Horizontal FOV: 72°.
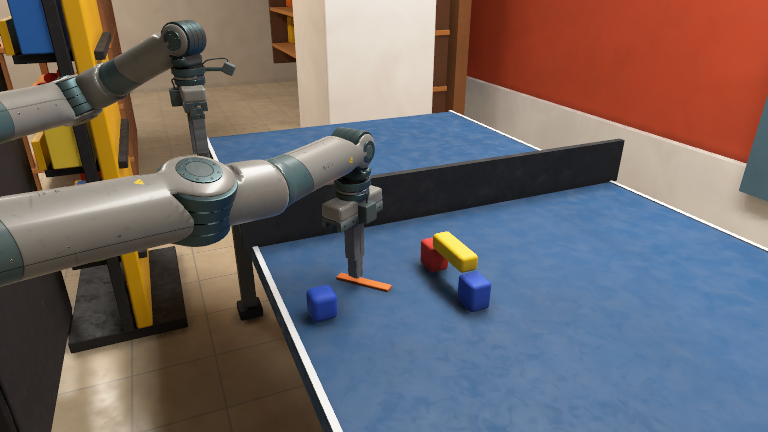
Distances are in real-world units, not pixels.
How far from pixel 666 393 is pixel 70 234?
0.847 metres

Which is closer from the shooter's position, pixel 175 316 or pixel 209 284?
pixel 175 316

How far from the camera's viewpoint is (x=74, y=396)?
188.0 cm

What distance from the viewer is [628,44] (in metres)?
2.992

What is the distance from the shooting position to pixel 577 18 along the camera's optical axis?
10.855 ft

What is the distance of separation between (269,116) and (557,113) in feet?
10.066

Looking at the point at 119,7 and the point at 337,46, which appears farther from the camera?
the point at 119,7

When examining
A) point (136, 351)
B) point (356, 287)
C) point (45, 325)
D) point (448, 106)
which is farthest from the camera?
point (448, 106)

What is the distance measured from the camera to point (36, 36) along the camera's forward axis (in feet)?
5.407

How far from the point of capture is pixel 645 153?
294.8 cm

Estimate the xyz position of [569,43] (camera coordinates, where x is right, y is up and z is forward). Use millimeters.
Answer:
(1190, 1106, 3406)

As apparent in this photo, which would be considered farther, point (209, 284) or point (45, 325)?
point (209, 284)

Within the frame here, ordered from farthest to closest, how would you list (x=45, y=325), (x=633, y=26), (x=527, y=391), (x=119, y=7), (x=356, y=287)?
(x=119, y=7)
(x=633, y=26)
(x=45, y=325)
(x=356, y=287)
(x=527, y=391)

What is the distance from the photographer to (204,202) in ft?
2.165

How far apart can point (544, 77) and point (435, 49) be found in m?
0.797

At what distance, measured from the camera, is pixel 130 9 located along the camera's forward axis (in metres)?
6.173

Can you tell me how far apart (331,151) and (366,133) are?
0.107 meters

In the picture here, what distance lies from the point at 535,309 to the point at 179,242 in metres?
0.662

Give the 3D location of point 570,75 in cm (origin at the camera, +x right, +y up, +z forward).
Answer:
(121.0, 91.1, 344.4)

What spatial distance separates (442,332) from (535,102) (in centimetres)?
310.4

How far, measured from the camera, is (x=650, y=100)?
2.920 meters

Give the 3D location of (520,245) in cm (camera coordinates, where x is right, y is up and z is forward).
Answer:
(32.3, -7.0, 125.6)

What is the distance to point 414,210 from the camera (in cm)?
138.3
